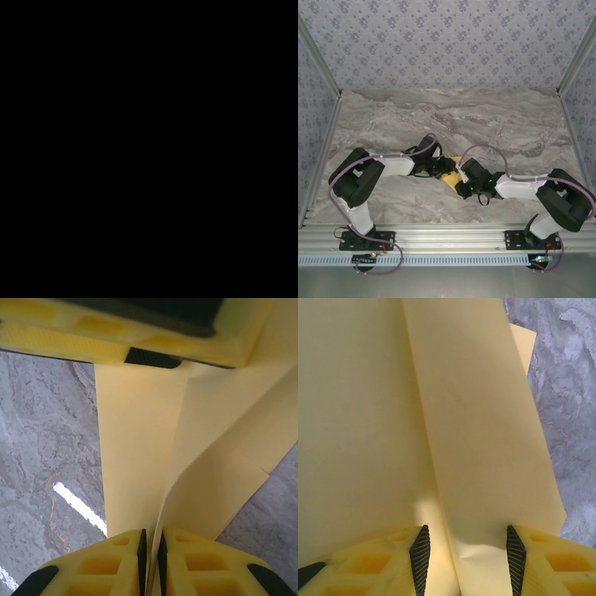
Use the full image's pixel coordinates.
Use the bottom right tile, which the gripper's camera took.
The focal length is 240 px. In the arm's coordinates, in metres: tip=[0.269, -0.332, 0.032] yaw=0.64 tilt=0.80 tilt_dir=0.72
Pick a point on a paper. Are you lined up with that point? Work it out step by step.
Paper: pixel (474, 422)
Spot straight below the gripper: (441, 520)
Offset right in the picture ≈ 0.018 m
Offset up in the picture ≈ 0.040 m
Picture right, in the arm's axes = (cos(yaw), sin(yaw)) = (cos(0.64), sin(0.64)) = (0.802, 0.597)
Picture up, in the arm's axes = (-sin(yaw), cos(yaw)) = (-0.597, 0.802)
Move = offset right · picture right + offset up · picture up = 0.018 · (0.802, 0.597) + 0.040 · (-0.597, 0.802) = (-0.009, 0.043) m
Goal = tip + move = (0.269, -0.332) + (-0.009, 0.043) = (0.260, -0.289) m
Length of the move = √((-0.009)² + 0.043²) = 0.044 m
Lined up (within 0.02 m)? 0.044 ≥ 0.02, so no
